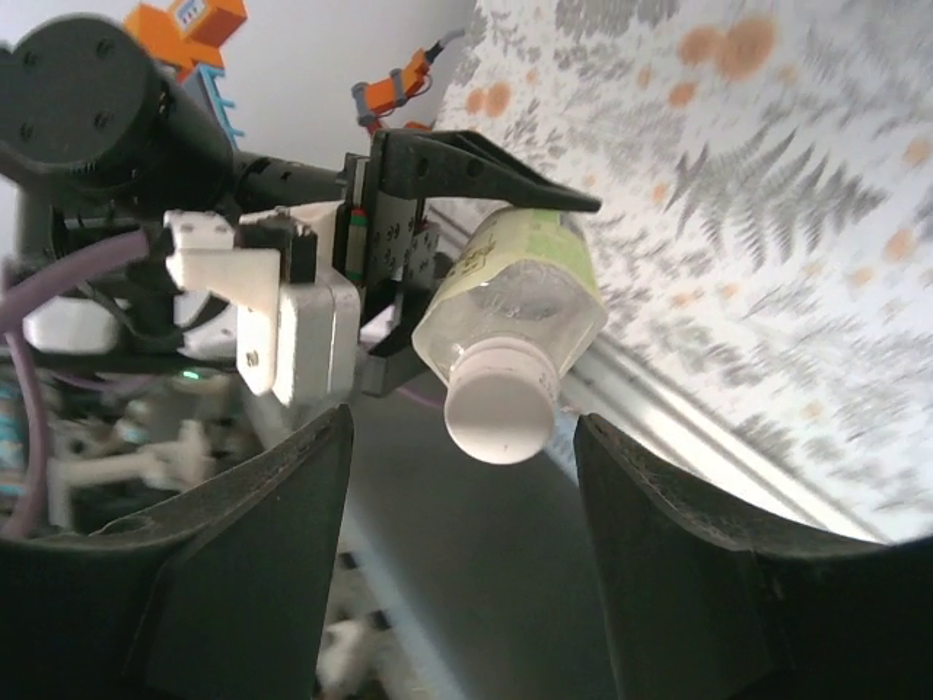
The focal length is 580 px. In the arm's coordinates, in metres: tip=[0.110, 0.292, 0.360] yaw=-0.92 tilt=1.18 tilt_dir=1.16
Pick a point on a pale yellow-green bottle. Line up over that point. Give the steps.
Pale yellow-green bottle: pixel (513, 285)
Spot straight below the gripper: (468, 421)
Error right in the image: about -0.012 m (as if seen from straight overhead; perspective puts the point's pixel right of the landing spot)
Error up in the image: about 0.040 m
Image right, in the arm's axes = (cos(yaw), sin(yaw)) = (cos(-0.92), sin(-0.92)) = (0.606, -0.796)
Image up, in the arm's axes = (-sin(yaw), cos(yaw)) = (0.796, 0.606)
Move = error right * image right + error up * image up = -0.012 * (0.606, -0.796) + 0.040 * (0.796, 0.606) = (0.025, 0.034) m
New position = tip + move = (0.110, 0.292) + (0.025, 0.034) = (0.135, 0.326) m
Distance to move = sqrt(0.025^2 + 0.034^2) = 0.042 m
Lined up before the move (within 0.02 m)? 0.042 >= 0.02, so no
